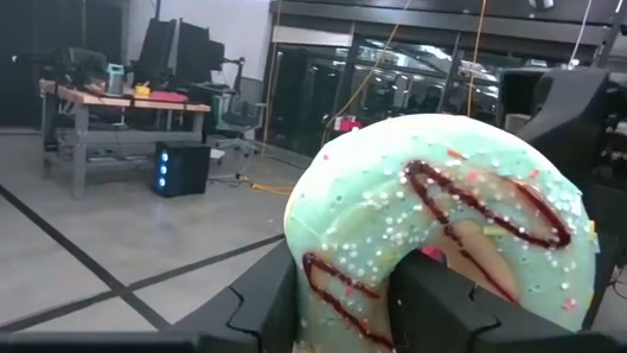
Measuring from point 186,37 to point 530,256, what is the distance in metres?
4.746

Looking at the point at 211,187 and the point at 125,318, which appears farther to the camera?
the point at 211,187

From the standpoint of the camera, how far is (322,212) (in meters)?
0.082

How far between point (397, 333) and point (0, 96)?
5.494 m

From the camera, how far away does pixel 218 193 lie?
170.12 inches

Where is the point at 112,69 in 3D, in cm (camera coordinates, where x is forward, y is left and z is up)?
(338.8, 179.1, 95.3)

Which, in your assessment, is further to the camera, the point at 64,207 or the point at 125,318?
the point at 64,207

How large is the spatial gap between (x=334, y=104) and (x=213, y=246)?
2901 mm

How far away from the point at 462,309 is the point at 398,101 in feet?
16.709

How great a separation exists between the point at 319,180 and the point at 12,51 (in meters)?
5.457

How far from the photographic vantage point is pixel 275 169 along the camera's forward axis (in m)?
5.712

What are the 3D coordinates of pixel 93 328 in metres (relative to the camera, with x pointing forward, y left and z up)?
(1.888, 1.116, -0.772)

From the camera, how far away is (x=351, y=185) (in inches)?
3.22

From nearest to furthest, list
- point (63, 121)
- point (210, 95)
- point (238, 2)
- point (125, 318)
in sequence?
point (125, 318) → point (63, 121) → point (210, 95) → point (238, 2)

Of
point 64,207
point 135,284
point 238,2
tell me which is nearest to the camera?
point 135,284

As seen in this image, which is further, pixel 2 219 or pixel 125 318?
pixel 2 219

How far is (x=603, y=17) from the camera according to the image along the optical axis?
3.975 m

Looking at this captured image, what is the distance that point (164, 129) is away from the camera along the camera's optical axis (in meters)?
4.046

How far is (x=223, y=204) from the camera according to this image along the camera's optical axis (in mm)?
4023

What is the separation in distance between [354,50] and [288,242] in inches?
209.59

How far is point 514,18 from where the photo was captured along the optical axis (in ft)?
14.282

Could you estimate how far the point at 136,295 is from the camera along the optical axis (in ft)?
7.330

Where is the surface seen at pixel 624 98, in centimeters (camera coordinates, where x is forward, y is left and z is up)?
(15.8, -12.7, 3.2)
